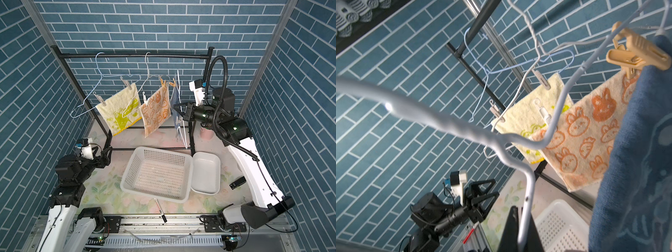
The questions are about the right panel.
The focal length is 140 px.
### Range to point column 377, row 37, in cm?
Around 56.6 centimeters.

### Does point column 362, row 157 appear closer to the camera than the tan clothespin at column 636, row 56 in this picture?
no

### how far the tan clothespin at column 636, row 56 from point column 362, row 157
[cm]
Straight line: 82.3 centimeters.

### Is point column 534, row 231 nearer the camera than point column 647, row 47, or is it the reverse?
Pretty sure it's point column 534, row 231.

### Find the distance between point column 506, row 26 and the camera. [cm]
Estimated at 64.1 centimeters.

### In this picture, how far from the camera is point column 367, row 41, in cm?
55.4 centimeters, roughly.

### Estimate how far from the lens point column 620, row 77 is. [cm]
23.8 centimeters.

